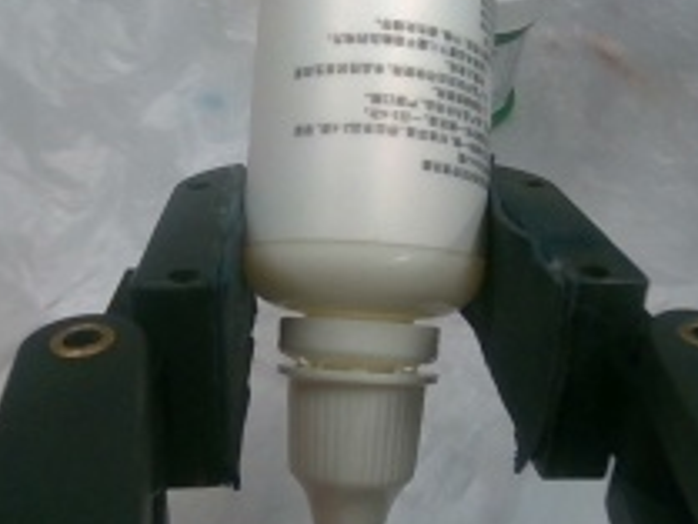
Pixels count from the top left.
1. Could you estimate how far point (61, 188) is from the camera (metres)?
Around 0.224 metres.
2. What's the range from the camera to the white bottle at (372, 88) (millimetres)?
I'd say 79 millimetres.
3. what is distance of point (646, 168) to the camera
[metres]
0.246 metres.
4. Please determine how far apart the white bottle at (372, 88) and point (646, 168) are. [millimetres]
Just about 194 millimetres.
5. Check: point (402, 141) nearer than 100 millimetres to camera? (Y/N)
Y
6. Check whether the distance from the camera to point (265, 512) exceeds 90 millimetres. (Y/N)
Y
